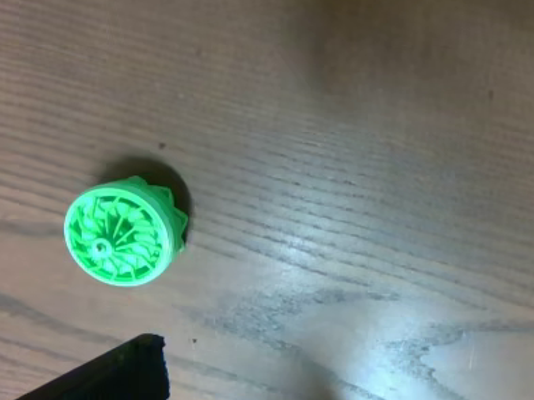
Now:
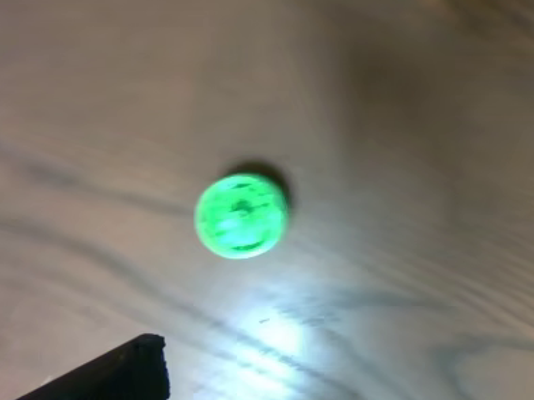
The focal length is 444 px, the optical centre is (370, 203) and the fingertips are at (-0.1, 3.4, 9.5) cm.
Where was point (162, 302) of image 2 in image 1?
[73, 336]
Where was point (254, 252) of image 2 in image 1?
[147, 276]
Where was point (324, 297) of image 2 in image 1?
[258, 305]
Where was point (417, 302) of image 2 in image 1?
[373, 296]
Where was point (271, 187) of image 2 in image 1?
[151, 194]
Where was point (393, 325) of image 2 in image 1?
[348, 326]
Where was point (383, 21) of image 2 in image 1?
out of view
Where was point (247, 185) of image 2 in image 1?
[115, 198]
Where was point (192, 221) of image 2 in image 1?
[66, 245]
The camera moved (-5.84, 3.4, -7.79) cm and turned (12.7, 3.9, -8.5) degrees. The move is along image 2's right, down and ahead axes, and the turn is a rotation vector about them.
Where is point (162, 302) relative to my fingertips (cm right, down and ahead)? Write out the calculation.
Match in image 1: (73, 336)
Lens distortion: small
Without the rotation = (73, 336) rotated by (-12.7, -3.9, 8.5) degrees = (-30, 407)
Parallax in x = -30 - 162 = -192 px
Pixels from centre = -30 - 370 = -400 px
Depth = (focal length * move right - pixels from centre * move ahead) / parallax = (444 * (-5.84) - (-400) * (-7.79)) / (-192) = (-2592.96 - 3116) / (-192) = -5708.96 / (-192) = 29.7 cm
Right of the camera = (x - centre x) * depth / focal length = (162 - 370) * 29.7 / 444 = -13.9 cm
Down from the camera = (y - centre y) * depth / focal length = (302 - 203) * 29.7 / 444 = 6.6 cm
From the fingertips = (right, down, depth) - fingertips = (-13.9, 6.6, 29.7) - (-0.1, 3.4, 9.5) = (-13.8, 3.2, 20.2) cm
If I closed now, would that point be between the fingertips? no
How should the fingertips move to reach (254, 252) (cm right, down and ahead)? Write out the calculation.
Match in image 1: (147, 276)
Lens distortion: small
Without the rotation = (147, 276) rotated by (-12.7, -3.9, 8.5) degrees = (77, 347)
Parallax in x = 77 - 254 = -177 px
Pixels from centre = 77 - 370 = -293 px
Depth = (focal length * move right - pixels from centre * move ahead) / parallax = (444 * (-5.84) - (-293) * (-7.79)) / (-177) = (-2592.96 - 2282.47) / (-177) = -4875.43 / (-177) = 27.5 cm
Right of the camera = (x - centre x) * depth / focal length = (254 - 370) * 27.5 / 444 = -7.2 cm
Down from the camera = (y - centre y) * depth / focal length = (252 - 203) * 27.5 / 444 = 3.0 cm
From the fingertips = (right, down, depth) - fingertips = (-7.2, 3.0, 27.5) - (-0.1, 3.4, 9.5) = (-7.1, -0.4, 18.0) cm
If I closed now, would that point be between the fingertips? no
